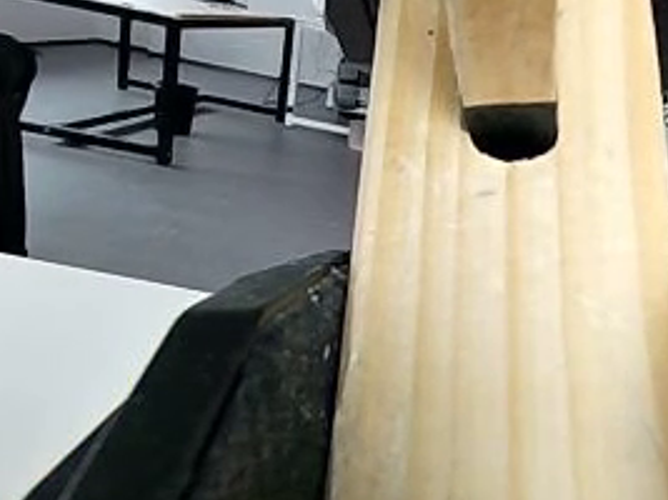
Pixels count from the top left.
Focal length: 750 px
Q1. Please give distance of pixel <496, 463> from pixel <491, 116>. I need it in m. Return JSON.
A1. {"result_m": 0.040}

Q2. Give the 3D distance separating pixel <606, 311> and pixel <641, 31>. I need it in m. Return JSON.
A2. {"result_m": 0.045}

Q3. Let me know the depth of pixel <536, 243>. I need it in m. Return JSON.
A3. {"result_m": 0.084}

Q4. Give me the difference in range between pixel <411, 26> and pixel <496, 463>, the first being farther. I need it in m. Return JSON.
A4. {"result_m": 0.027}

Q5. What's the range from the camera to pixel <446, 343> (m)? Return JSON.
A5. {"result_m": 0.082}

